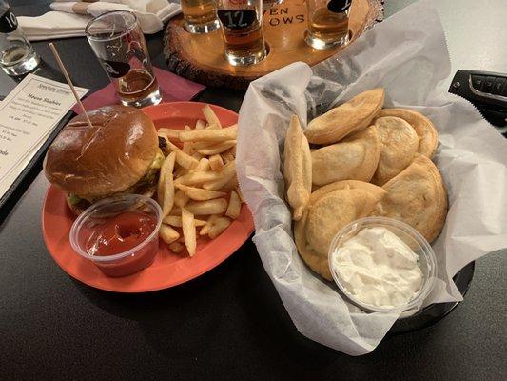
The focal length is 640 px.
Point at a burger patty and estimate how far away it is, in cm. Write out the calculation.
Position in the image: (133, 190)
Edges: (73, 205), (163, 162)
Size in pixels = √((163 - 73)² + (205 - 162)²) = 100 px
Real size ≈ 9.3 cm
Depth = focal length · real size / size in pixels = 640 · 9.3 / 100 = 59.5 cm
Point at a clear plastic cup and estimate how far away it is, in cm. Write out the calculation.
Position in the image: (408, 240)
Edges: (341, 230), (432, 287)
Size in pixels = √((432 - 341)² + (287 - 230)²) = 107 px
Real size ≈ 8.0 cm
Depth = focal length · real size / size in pixels = 640 · 8.0 / 107 = 47.9 cm
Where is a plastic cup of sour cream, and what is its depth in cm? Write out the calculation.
Position in the image: (382, 266)
Edges: (333, 240), (431, 290)
Size in pixels = √((431 - 333)² + (290 - 240)²) = 110 px
Real size ≈ 8.0 cm
Depth = focal length · real size / size in pixels = 640 · 8.0 / 110 = 46.5 cm
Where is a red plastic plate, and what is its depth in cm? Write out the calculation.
Position in the image: (165, 258)
Edges: (70, 275), (236, 121)
Size in pixels = √((236 - 70)² + (275 - 121)²) = 226 px
Real size ≈ 19.0 cm
Depth = focal length · real size / size in pixels = 640 · 19.0 / 226 = 53.8 cm
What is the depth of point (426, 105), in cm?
57.2
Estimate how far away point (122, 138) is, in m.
0.573
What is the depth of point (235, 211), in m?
0.549
